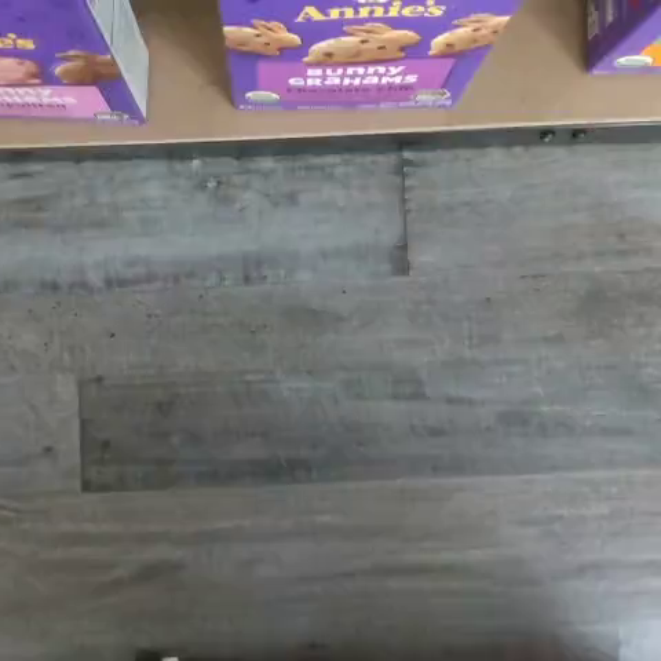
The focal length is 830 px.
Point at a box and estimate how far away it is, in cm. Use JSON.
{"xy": [325, 54], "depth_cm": 43.3}
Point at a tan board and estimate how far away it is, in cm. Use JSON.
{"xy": [533, 83], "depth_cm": 52.1}
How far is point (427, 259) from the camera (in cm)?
58.8
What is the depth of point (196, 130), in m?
0.533
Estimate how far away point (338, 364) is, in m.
0.587
